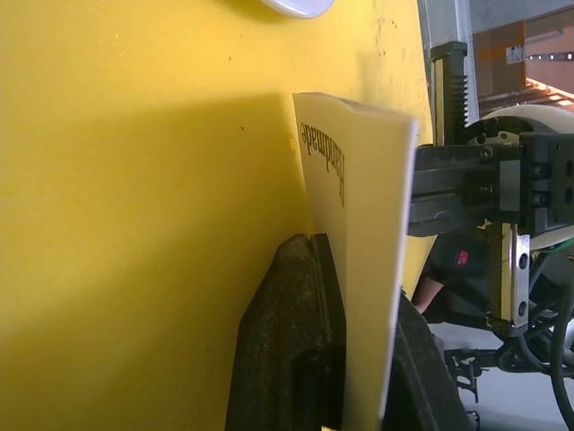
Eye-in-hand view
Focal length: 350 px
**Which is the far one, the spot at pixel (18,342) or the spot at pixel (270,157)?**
The spot at pixel (270,157).

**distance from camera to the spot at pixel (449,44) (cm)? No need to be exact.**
15 centimetres.

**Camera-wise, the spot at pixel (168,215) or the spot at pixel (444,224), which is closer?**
The spot at pixel (168,215).

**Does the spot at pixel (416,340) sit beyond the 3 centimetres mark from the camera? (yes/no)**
Yes.

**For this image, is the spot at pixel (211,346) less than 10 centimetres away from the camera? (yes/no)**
Yes.

